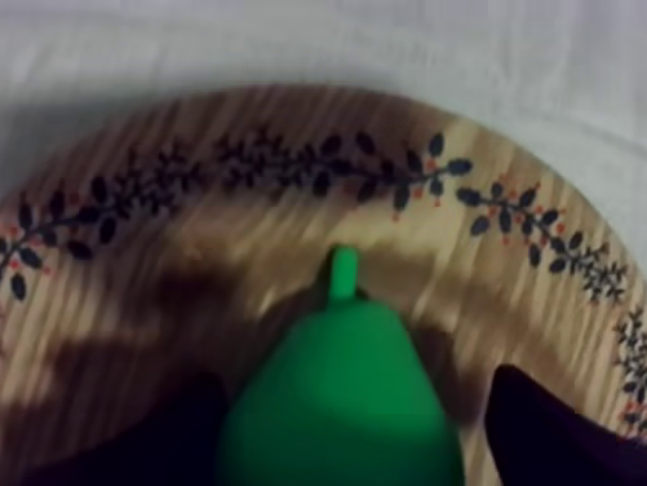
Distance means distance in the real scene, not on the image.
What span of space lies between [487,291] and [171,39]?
0.454ft

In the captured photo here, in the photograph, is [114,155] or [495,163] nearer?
[114,155]

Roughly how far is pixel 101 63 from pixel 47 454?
133 millimetres

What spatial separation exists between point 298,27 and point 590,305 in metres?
0.15

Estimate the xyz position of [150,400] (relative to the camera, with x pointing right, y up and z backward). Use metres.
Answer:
(-0.056, -0.050, -0.147)

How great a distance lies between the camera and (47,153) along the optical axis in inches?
5.73

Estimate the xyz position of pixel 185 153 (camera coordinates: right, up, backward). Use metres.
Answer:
(-0.042, 0.027, -0.145)

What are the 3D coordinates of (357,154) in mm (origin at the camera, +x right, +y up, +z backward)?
(10, 27, -154)

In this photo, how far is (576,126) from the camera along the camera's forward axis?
0.600 feet

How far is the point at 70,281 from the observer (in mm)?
140

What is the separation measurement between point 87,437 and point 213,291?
6.7 centimetres

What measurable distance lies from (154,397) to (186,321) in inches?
1.09

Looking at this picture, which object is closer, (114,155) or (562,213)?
(114,155)

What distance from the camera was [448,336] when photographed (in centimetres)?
16.4

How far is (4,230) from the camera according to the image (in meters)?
0.13

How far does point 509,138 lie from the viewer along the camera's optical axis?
0.16m

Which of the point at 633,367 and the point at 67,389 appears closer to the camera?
the point at 67,389

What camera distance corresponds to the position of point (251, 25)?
16.0cm

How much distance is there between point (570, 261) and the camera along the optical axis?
0.17 m

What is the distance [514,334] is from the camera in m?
0.17
